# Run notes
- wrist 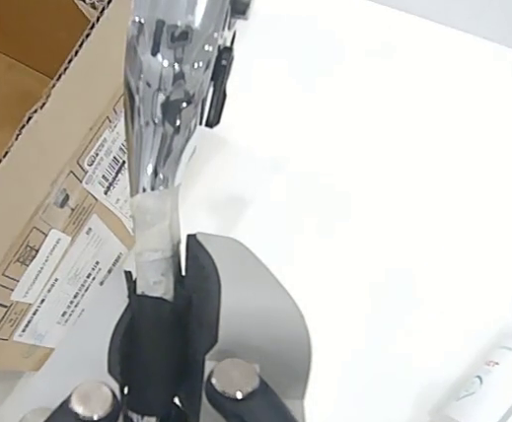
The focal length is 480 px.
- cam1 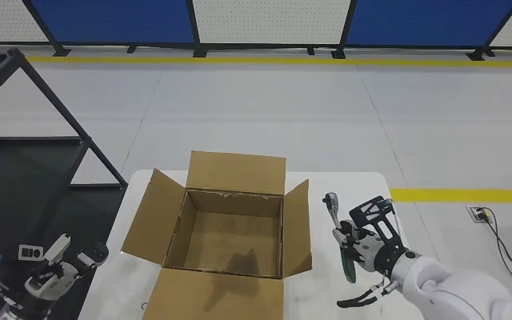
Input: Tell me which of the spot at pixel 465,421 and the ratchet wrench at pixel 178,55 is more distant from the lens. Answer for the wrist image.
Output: The spot at pixel 465,421
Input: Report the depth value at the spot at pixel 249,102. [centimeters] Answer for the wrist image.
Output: 44.3 cm
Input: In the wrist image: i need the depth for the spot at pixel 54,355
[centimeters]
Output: 37.4 cm
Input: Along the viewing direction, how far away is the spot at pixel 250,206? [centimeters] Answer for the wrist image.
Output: 41.4 cm
